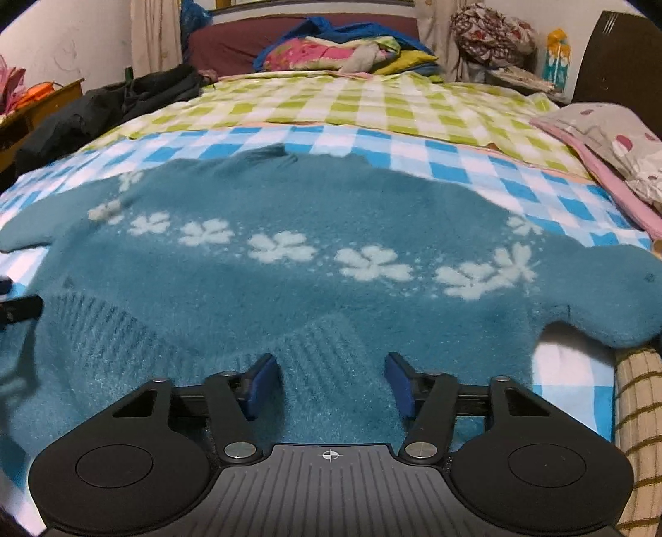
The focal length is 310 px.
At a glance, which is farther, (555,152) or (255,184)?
(555,152)

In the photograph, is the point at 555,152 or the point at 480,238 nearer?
the point at 480,238

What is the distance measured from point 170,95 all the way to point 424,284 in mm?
938

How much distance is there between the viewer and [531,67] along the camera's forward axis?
122.3cm

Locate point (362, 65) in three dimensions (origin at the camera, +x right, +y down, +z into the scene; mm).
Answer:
(149, -1106, 1252)

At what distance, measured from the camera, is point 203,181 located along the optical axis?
0.309 meters

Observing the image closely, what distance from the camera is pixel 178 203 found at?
11.08 inches

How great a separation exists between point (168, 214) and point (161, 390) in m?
0.242

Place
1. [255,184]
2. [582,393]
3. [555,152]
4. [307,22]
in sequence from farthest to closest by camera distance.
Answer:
[307,22] → [555,152] → [255,184] → [582,393]

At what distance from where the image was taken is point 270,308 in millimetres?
189

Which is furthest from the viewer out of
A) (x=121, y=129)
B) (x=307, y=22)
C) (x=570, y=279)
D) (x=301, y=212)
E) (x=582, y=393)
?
(x=307, y=22)

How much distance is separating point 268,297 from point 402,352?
0.295 ft

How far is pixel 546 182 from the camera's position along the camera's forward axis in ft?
1.315

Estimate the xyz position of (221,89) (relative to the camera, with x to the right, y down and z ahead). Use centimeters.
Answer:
(-36.0, -64.2, 80.8)

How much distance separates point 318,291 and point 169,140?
474 mm

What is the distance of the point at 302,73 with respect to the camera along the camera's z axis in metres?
0.910

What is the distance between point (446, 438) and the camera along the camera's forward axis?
6.0cm

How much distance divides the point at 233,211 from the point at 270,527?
269mm

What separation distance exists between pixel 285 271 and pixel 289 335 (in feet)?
0.192

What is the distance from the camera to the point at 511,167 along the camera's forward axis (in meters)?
0.419

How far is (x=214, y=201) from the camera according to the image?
0.282 meters

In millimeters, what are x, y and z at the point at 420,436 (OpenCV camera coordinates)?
(20, 34, 62)

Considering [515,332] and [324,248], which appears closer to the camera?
[515,332]
